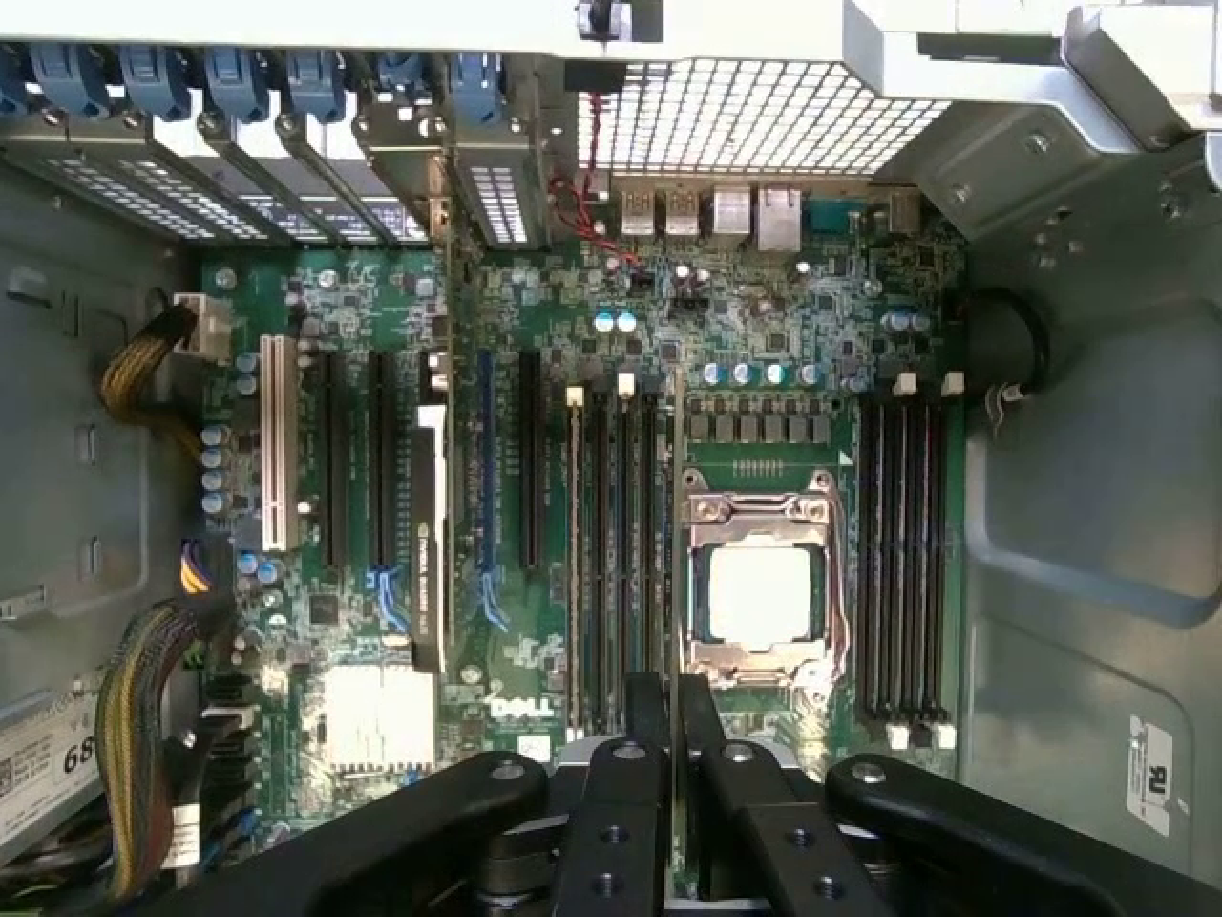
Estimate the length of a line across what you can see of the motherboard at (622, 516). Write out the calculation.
Physical size ≈ 30.9 cm
Edges: (233, 548), (962, 489)
Size in pixels = √((962 - 233)² + (548 - 489)²) = 731 px
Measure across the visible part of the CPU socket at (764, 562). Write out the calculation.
Physical size ≈ 8.1 cm
Edges: (763, 494), (767, 683)
Size in pixels = √((767 - 763)² + (683 - 494)²) = 189 px
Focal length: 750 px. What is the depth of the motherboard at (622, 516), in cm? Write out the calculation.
Distance from the camera = focal length · physical size / size in pixels = 750 · 30.9 / 731 = 31.7 cm
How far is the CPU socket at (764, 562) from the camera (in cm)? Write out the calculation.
Distance from the camera = focal length · physical size / size in pixels = 750 · 8.1 / 189 = 32.1 cm
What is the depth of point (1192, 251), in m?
0.201
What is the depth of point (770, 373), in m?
0.311
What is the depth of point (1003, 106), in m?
0.187
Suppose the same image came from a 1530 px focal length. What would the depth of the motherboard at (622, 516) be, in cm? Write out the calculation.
Distance from the camera = focal length · physical size / size in pixels = 1530 · 30.9 / 731 = 64.7 cm
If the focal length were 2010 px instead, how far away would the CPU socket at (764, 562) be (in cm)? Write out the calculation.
Distance from the camera = focal length · physical size / size in pixels = 2010 · 8.1 / 189 = 86.1 cm
